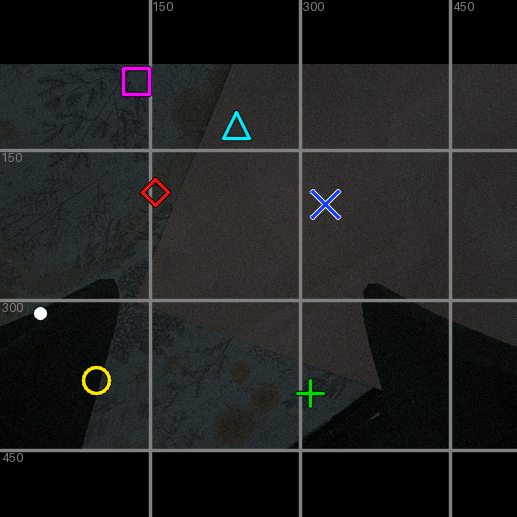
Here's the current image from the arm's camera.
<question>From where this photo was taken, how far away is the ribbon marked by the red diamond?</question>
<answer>roughly 365 mm</answer>
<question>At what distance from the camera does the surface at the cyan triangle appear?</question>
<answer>roughly 379 mm</answer>
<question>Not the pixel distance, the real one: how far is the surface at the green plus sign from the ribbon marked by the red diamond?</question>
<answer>roughly 254 mm</answer>
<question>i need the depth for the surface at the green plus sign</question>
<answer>roughly 438 mm</answer>
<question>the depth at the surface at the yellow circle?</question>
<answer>roughly 128 mm</answer>
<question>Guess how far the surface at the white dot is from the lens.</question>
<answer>roughly 107 mm</answer>
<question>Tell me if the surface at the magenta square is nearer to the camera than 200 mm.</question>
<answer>no</answer>
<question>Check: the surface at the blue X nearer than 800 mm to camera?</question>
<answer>yes</answer>
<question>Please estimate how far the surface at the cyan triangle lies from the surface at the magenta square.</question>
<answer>roughly 95 mm</answer>
